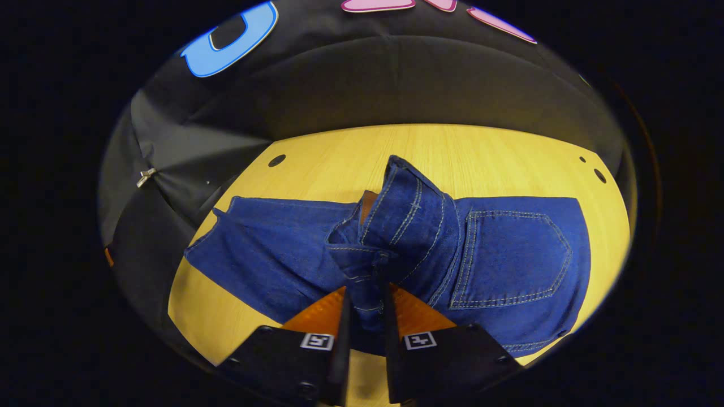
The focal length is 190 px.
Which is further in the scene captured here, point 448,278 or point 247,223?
point 247,223

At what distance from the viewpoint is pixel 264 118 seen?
354 millimetres

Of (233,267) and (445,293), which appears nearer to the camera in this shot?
(445,293)

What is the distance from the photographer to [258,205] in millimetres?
278

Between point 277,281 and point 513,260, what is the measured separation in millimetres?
280

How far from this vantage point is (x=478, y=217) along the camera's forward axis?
0.192 m

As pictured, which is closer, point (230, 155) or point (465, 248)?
point (465, 248)

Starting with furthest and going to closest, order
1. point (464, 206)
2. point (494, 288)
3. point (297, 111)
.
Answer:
1. point (297, 111)
2. point (464, 206)
3. point (494, 288)

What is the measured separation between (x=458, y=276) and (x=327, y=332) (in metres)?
0.142

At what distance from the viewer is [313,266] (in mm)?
197

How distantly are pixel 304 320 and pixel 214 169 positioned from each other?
2.042ft

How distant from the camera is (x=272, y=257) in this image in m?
0.214

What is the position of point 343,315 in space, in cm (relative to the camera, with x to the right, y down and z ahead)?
(-1.2, 7.4, 9.2)

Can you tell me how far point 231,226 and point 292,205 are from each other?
0.137 metres

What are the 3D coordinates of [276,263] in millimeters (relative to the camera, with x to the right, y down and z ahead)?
(-112, 83, 207)

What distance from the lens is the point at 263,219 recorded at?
258 mm

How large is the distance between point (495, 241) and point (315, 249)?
0.708 feet

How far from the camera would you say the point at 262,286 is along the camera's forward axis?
18.7 centimetres

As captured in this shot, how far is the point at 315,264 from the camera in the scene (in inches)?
7.80

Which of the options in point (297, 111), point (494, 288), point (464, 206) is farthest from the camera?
point (297, 111)

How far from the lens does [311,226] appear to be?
0.233m

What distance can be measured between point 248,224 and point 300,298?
17.2 cm

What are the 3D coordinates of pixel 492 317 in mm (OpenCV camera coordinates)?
(128, 123, 111)
